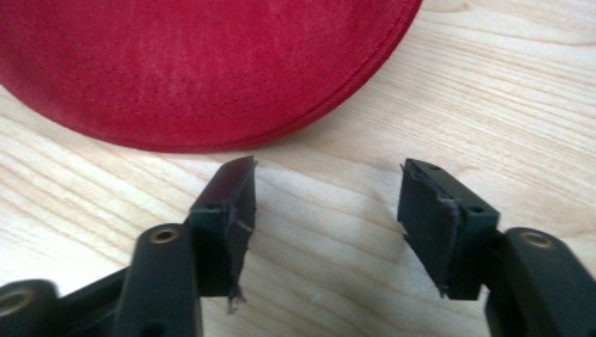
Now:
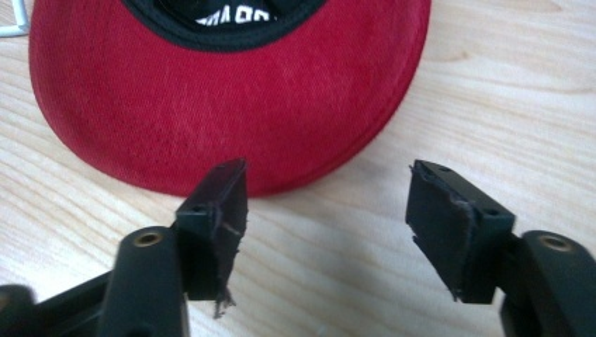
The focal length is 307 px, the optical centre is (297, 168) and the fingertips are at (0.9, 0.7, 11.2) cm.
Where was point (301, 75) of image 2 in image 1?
[291, 7]
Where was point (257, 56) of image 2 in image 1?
out of view
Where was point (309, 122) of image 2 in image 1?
[301, 60]
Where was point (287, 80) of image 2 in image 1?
[274, 16]
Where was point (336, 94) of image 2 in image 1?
[332, 26]
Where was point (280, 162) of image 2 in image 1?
[265, 104]
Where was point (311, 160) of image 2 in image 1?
[300, 103]
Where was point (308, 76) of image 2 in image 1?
[299, 9]
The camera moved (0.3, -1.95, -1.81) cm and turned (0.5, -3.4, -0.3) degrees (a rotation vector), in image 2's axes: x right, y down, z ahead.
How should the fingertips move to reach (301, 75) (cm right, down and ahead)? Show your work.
Match in image 1: (291, 7)
Lens distortion: small
With the camera's turn undone = (291, 7) rotated by (-0.5, 3.4, 0.3) degrees = (310, 10)
Parallax in y = 10 − 75 = -65 px
Pixels from centre = 10 − 168 = -158 px
Depth = (focal length × move down − pixels from centre × move ahead) ÷ parallax = (307 × (-1.95) − (-158) × (-1.81)) ÷ (-65) = (-598.65 − 285.98) ÷ (-65) = -884.63 ÷ (-65) = 13.6 cm
Right of the camera = (x − centre x) × depth ÷ focal length = (301 − 297) × 13.6 ÷ 307 = 0.2 cm
Down from the camera = (y − centre y) × depth ÷ focal length = (75 − 168) × 13.6 ÷ 307 = -4.1 cm
Offset = (right, down, depth) − fingertips = (0.2, -4.1, 13.6) − (0.9, 0.7, 11.2) = (-0.7, -4.8, 2.4) cm
If I closed now, would that point be between the fingertips? no
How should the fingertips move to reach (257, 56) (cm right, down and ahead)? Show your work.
Match in image 1: out of view, so can't triangulate
Depth by eye ≈ 14.8 cm
Right of the camera = (x − centre x) × depth ÷ focal length = (257 − 297) × 14.8 ÷ 307 = -1.9 cm
Down from the camera = (y − centre y) × depth ÷ focal length = (56 − 168) × 14.8 ÷ 307 = -5.4 cm
Offset = (right, down, depth) − fingertips = (-1.9, -5.4, 14.8) − (0.9, 0.7, 11.2) = (-2.8, -6.1, 3.6) cm
If I closed now, would that point be between the fingertips? no
